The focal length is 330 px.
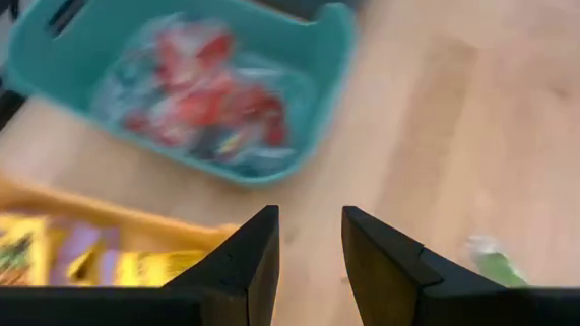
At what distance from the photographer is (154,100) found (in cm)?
25.5

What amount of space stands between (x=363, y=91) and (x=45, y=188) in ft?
0.820

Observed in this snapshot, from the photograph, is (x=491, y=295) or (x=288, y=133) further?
(x=288, y=133)

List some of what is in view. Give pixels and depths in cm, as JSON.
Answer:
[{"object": "yellow bin", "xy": [20, 196], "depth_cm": 20.5}]

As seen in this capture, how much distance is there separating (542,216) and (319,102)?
205mm

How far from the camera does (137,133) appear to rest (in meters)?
0.243

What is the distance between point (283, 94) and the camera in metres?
0.284

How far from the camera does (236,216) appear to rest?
0.828ft

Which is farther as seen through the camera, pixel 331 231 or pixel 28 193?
pixel 331 231

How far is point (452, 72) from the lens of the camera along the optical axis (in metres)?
0.310

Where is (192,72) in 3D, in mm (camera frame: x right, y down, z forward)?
(-73, -68, 245)

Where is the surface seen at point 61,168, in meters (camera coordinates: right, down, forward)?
(-0.180, 0.004, 0.255)

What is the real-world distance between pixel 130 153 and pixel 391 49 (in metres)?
0.253

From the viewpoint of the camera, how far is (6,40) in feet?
0.651

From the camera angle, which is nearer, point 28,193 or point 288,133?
point 28,193

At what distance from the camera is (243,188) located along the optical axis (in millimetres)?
260

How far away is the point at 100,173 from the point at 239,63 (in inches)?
5.76

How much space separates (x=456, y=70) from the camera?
31.1cm
